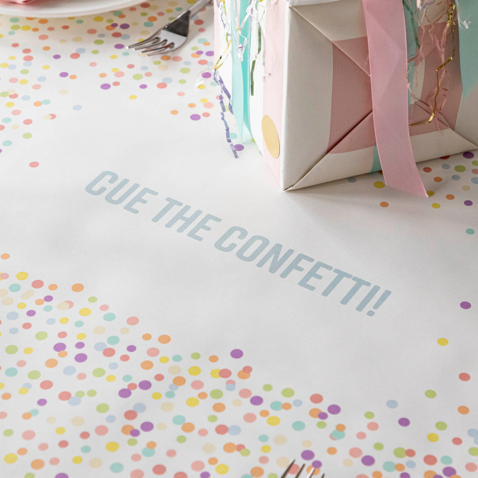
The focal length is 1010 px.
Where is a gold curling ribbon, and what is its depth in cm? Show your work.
Location: (443, 66)
Edges: (426, 123), (455, 4)
Apparent size = √((455 - 426)² + (123 - 4)²) = 122 px
Real size ≈ 9.4 cm
Depth = focal length × real size / apparent size = 1010 × 9.4 / 122 = 77.8 cm
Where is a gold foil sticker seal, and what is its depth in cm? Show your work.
Location: (270, 137)
Edges: (264, 114), (276, 158)
Apparent size = √((276 - 264)² + (158 - 114)²) = 46 px
Real size ≈ 3.7 cm
Depth = focal length × real size / apparent size = 1010 × 3.7 / 46 = 81.2 cm
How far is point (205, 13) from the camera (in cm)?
103.5
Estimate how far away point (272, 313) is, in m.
0.74
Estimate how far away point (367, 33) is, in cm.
75.7
